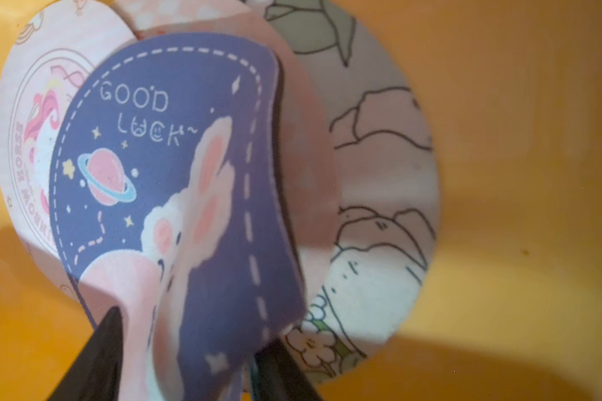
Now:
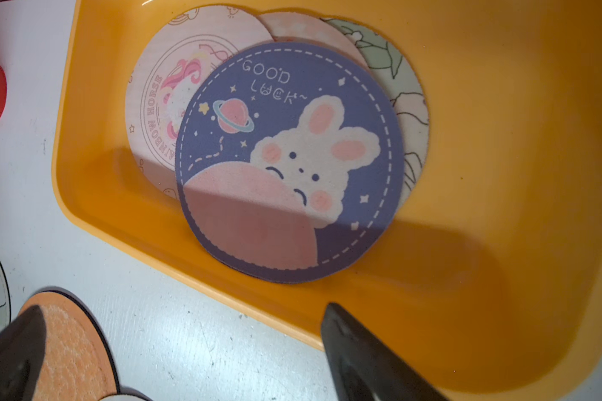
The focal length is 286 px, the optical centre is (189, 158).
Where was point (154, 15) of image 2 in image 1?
out of view
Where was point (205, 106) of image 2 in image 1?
[69, 165]
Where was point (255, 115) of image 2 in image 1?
[133, 173]
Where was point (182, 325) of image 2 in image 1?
out of view
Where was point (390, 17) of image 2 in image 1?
out of view
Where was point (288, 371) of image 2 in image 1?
out of view
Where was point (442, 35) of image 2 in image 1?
out of view
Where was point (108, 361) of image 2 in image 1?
out of view
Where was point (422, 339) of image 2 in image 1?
out of view
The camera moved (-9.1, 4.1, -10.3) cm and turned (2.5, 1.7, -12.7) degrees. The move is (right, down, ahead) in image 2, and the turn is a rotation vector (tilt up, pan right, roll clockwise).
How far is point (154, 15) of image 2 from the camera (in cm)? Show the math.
In image 1: out of view, so can't triangulate
Estimated depth ≈ 32.2 cm
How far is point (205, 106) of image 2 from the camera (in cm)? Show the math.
In image 1: (69, 165)
Lens distortion: small
Corrected for the turn = (69, 165) rotated by (-2.5, -1.7, 12.7) degrees = (59, 150)
Disparity in x = 59 - 205 = -146 px
Pixels from centre = 59 - 189 = -130 px
Depth = (focal length × move right - pixels from centre × move ahead) / disparity = (286 × (-9.1) - (-130) × (-10.3)) / (-146) = (-2602.6 - 1339) / (-146) = -3941.6 / (-146) = 27.0 cm
